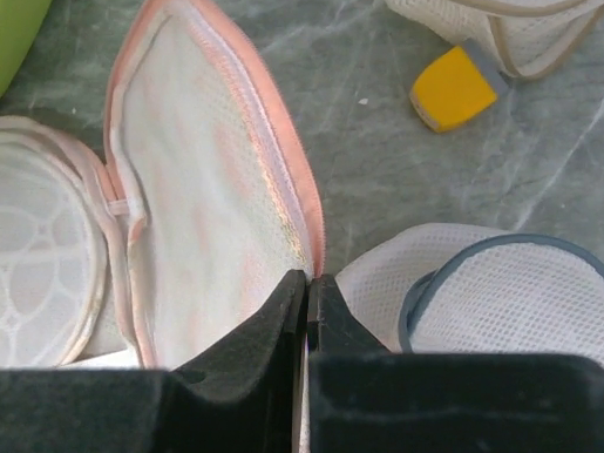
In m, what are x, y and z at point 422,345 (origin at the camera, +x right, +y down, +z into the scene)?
(0.062, 0.061, 0.257)

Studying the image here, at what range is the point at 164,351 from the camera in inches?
11.34

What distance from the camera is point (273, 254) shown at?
0.542ft

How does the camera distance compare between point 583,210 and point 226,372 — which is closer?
point 226,372

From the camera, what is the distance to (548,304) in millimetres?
273

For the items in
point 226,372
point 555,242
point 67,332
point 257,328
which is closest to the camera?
point 226,372

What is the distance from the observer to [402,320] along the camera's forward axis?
25.3cm

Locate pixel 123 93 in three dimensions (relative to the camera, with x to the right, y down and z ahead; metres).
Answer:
(-0.095, -0.071, 0.276)

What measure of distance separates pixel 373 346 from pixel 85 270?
10.94 inches

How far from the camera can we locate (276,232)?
0.522 feet

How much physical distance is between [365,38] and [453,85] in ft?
0.23

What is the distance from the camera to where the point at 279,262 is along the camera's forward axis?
0.530 ft

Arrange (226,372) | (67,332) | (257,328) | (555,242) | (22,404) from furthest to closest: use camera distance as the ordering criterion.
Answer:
(67,332)
(555,242)
(257,328)
(226,372)
(22,404)

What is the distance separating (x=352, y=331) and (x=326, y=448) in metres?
0.07

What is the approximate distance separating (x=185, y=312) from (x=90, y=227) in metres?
0.11

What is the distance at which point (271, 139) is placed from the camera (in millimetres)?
152

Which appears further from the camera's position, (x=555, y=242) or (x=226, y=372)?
(x=555, y=242)

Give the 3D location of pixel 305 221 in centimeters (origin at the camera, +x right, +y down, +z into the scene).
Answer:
(0.1, -0.2, 14.9)

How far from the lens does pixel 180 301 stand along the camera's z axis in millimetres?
266

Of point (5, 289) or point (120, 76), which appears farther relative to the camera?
point (5, 289)

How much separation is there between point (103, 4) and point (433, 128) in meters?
0.23

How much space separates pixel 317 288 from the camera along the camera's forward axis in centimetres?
12.5

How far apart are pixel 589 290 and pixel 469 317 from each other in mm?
68
